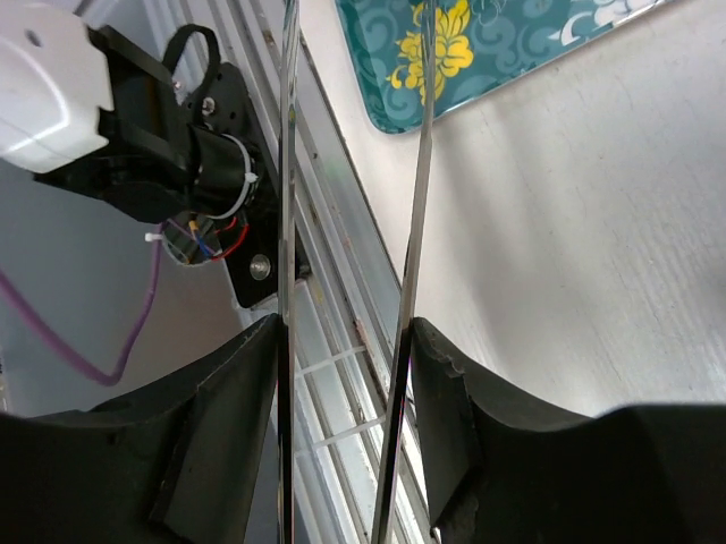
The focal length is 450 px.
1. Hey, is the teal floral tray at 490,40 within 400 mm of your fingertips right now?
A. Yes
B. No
A
